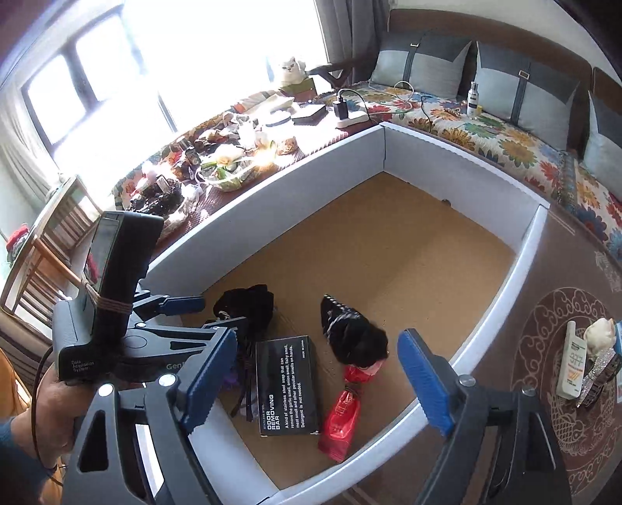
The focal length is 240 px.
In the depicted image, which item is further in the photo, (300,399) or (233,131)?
(233,131)

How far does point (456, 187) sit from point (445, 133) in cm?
57.4

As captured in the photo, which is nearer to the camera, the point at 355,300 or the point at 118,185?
the point at 355,300

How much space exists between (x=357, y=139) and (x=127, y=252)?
1.158 feet

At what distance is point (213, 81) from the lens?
6.961 feet

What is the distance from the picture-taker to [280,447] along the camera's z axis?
19.9 cm

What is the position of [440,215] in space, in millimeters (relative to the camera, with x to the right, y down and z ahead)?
(199, -82, 338)

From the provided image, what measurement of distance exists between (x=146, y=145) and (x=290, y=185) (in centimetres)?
310.2

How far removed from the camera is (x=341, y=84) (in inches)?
44.61

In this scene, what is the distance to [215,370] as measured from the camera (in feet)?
0.289

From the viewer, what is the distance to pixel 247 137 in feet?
2.177

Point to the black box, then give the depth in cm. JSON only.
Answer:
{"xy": [288, 385], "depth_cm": 20.9}

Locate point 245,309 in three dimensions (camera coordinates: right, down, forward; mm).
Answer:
(-78, 48, 260)

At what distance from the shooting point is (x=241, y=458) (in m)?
0.178

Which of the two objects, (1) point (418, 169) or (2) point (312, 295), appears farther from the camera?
(1) point (418, 169)

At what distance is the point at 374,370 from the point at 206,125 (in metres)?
1.202

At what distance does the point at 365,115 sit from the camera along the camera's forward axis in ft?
2.364

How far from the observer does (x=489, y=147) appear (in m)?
0.577
